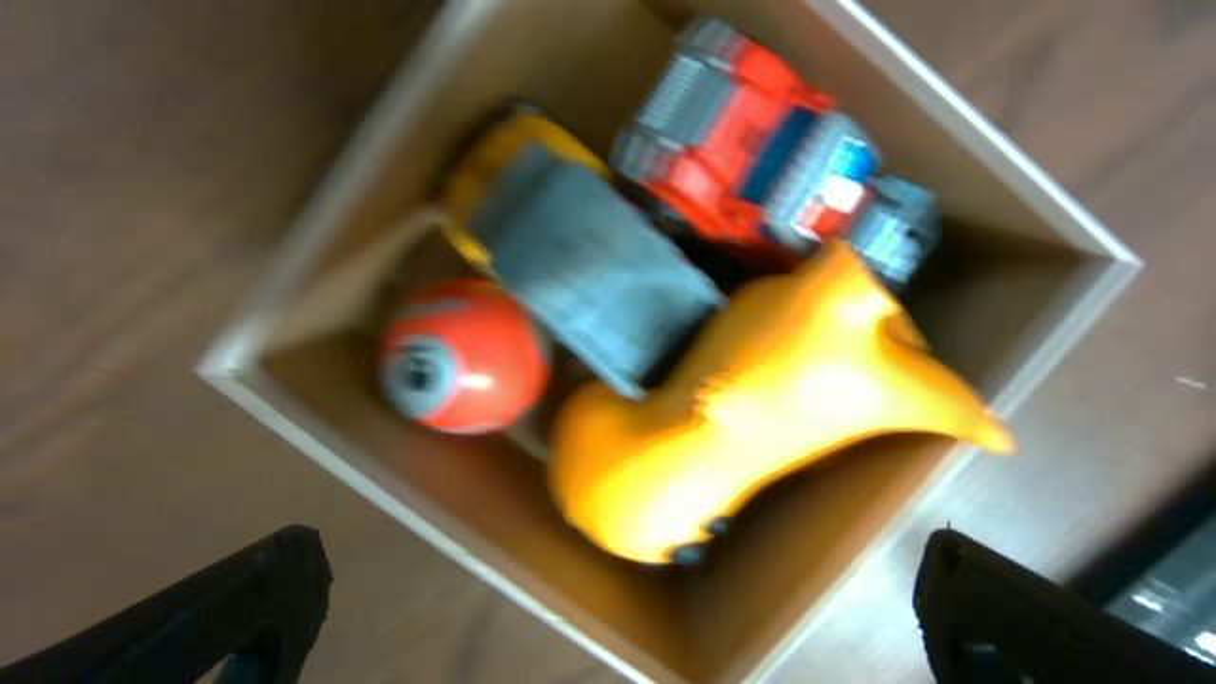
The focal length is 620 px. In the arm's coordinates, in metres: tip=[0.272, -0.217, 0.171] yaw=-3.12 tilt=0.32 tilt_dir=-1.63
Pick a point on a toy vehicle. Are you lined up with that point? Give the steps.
Toy vehicle: at (749, 160)
Spot straight below the gripper: (600, 391)
Error right in the image ≈ 0.044 m
Error up in the image ≈ 0.076 m
Image right, in the arm's axes = (cos(yaw), sin(yaw)) = (cos(-3.12), sin(-3.12)) = (-1.000, -0.022)
Image up, in the arm's axes = (-sin(yaw), cos(yaw)) = (0.022, -1.000)
Move = error right × image right + error up × image up = 0.044 × (-1.000, -0.022) + 0.076 × (0.022, -1.000) = (-0.042, -0.077) m
New position = tip + move = (0.272, -0.217) + (-0.042, -0.077) = (0.230, -0.294) m
Distance to move = √((-0.042)² + (-0.077)²) = 0.088 m
Lined up (within 0.02 m)? 0.088 ≥ 0.02, so no
